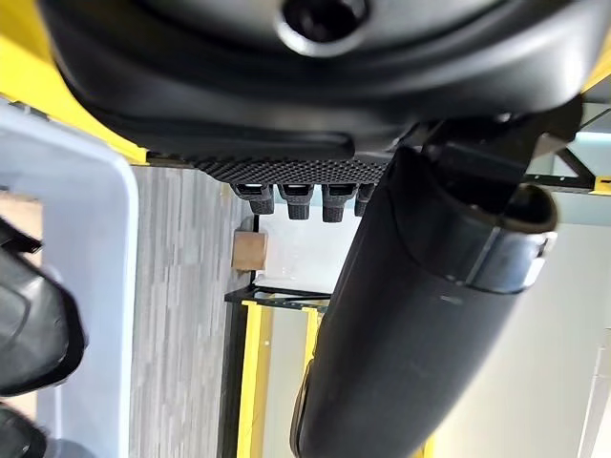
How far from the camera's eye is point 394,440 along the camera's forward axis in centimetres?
8.2

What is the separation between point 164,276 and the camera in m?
1.131

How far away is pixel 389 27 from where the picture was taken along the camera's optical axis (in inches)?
1.59

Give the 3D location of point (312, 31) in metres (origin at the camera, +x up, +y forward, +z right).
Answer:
(0.030, 0.042, -0.001)

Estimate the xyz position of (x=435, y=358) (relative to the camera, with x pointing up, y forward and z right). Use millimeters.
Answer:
(-28, 69, 27)

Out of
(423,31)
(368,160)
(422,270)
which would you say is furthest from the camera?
(368,160)

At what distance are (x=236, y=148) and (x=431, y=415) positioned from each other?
82 millimetres

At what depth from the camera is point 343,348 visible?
0.079m

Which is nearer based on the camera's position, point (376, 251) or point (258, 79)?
point (258, 79)

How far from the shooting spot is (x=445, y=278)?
6.1 centimetres

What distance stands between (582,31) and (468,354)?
0.063 m

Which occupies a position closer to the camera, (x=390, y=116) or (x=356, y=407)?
(x=390, y=116)

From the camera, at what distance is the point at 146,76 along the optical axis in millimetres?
46

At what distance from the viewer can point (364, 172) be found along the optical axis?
0.096 meters

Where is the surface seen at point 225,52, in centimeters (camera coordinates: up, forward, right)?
(2.9, 4.4, -1.4)

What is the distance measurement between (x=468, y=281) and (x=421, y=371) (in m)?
0.027

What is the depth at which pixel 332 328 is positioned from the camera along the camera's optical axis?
8.4 centimetres

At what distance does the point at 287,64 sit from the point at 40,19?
0.038m

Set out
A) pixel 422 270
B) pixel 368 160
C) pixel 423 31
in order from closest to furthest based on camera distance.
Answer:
pixel 423 31
pixel 422 270
pixel 368 160

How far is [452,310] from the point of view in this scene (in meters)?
0.064

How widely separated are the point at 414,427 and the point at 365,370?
0.073 ft

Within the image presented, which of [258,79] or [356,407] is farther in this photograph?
[356,407]
